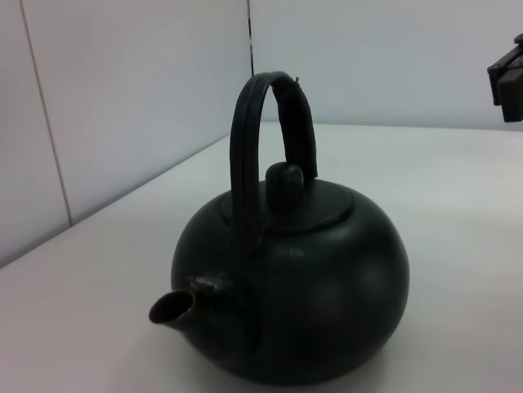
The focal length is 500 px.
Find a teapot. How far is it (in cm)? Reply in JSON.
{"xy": [294, 304], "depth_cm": 23.0}
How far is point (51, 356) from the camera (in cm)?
30.8
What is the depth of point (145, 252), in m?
0.426
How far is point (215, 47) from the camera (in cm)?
70.0
